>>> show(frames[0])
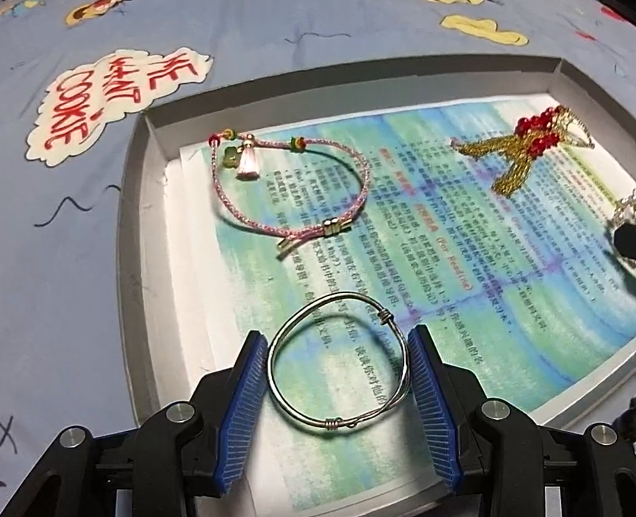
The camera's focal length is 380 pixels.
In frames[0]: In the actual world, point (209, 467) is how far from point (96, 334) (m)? approx. 0.099 metres
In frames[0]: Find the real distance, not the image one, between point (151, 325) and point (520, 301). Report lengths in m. approx. 0.146 metres
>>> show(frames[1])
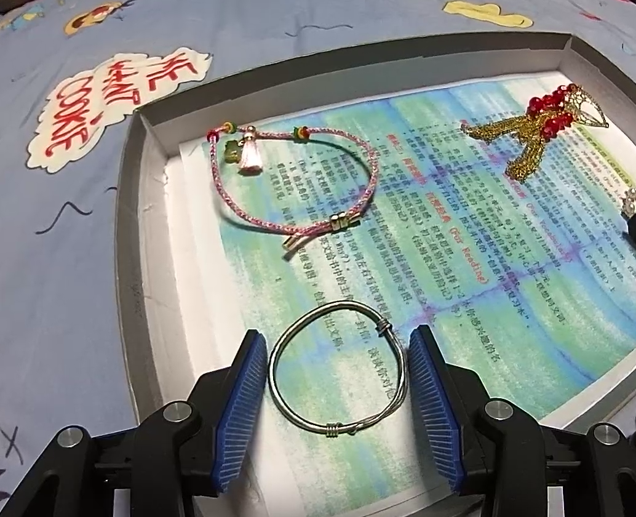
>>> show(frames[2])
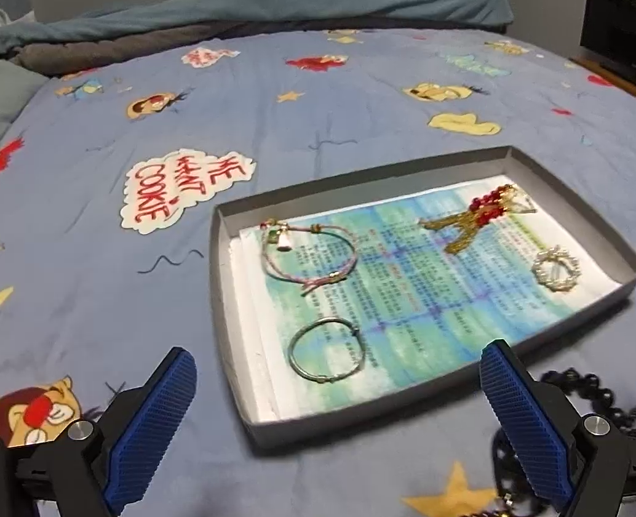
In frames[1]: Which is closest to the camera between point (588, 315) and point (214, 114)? point (588, 315)
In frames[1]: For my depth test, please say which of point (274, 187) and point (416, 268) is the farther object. point (274, 187)
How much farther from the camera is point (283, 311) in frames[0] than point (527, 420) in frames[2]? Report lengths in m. 0.067 metres
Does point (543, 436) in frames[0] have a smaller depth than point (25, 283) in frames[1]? yes
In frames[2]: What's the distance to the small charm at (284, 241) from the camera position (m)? approx. 0.307 metres
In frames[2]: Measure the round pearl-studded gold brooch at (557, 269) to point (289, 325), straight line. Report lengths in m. approx. 0.211 metres
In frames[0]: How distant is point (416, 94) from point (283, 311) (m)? approx. 0.159 metres
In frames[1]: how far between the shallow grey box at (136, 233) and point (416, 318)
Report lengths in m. approx. 0.109 metres
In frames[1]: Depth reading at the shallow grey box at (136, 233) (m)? approx. 0.135 metres
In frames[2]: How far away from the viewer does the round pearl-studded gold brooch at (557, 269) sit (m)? approx. 0.258 metres
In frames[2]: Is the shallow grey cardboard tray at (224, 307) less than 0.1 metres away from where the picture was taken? no
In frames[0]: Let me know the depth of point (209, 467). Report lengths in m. approx. 0.063 metres
